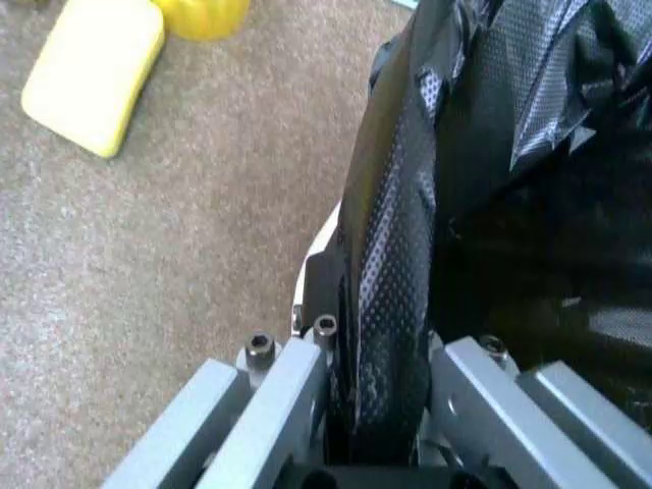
1. Compute the depth of pixel (205, 199) in camera coordinates. (in centimetres) Tell me briefly.
The camera is 31.2 cm from pixel (205, 199).
2. between pixel (210, 214) and pixel (409, 391) which is further from camera
Tell me briefly.
Probably pixel (210, 214).
3. Give me the range from the camera to pixel (202, 220). (in centimetres) Tell me briefly.
Pixel (202, 220) sits about 30.9 cm away.
4. How far is pixel (279, 28) away from pixel (205, 199) in centimetres? Tell me briefly.
Close to 15.9 cm.
5. the camera and pixel (313, 138) less than 17 cm apart? Answer yes or no.
No.
6. Estimate the camera's range to pixel (279, 28). (in centimetres) Tell me briefly.
34.9 cm.
